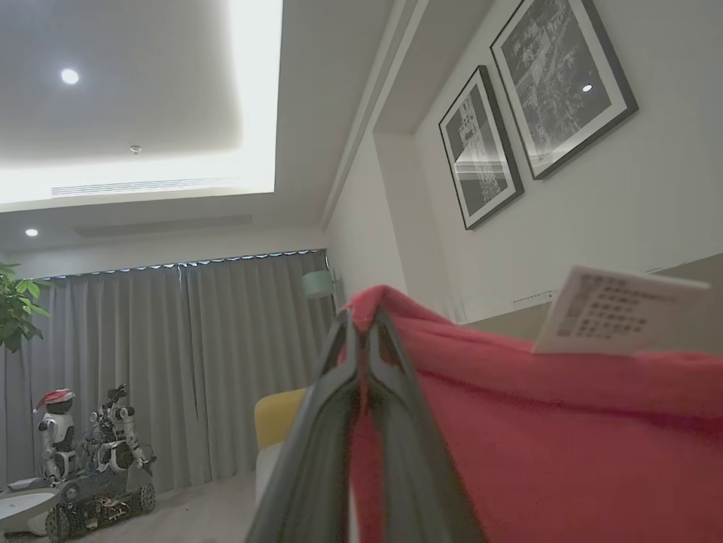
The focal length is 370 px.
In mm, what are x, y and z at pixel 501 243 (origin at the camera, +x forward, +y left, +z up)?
(1676, -634, 124)

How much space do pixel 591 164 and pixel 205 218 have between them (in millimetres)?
3290

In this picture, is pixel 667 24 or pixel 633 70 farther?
pixel 633 70

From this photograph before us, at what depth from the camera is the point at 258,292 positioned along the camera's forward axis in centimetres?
384.8

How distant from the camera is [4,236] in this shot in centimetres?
318.9

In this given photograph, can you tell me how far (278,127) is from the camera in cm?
247.1

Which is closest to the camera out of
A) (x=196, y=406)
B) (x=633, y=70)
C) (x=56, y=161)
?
(x=633, y=70)

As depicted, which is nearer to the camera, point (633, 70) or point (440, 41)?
point (633, 70)

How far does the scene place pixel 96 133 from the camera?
96.55 inches

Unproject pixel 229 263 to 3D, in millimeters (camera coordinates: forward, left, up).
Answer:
(3859, 1387, 82)

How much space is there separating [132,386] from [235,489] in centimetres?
137.5

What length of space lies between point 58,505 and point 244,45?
3.15 meters

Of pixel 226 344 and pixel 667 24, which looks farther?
pixel 226 344

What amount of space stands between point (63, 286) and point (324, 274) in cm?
249.2

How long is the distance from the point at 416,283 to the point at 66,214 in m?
3.06

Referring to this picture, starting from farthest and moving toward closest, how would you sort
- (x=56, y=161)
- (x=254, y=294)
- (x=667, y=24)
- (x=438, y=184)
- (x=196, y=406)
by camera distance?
(x=254, y=294) → (x=196, y=406) → (x=56, y=161) → (x=438, y=184) → (x=667, y=24)

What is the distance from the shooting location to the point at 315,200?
356.5cm

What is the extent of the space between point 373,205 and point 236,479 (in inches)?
104.90

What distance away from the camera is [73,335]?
3.31 metres

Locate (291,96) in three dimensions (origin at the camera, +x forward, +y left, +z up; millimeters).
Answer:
(2228, 420, 1041)

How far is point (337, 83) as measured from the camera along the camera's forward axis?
2172 millimetres

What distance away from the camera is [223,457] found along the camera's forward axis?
3312 millimetres

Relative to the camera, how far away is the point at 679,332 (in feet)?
2.39
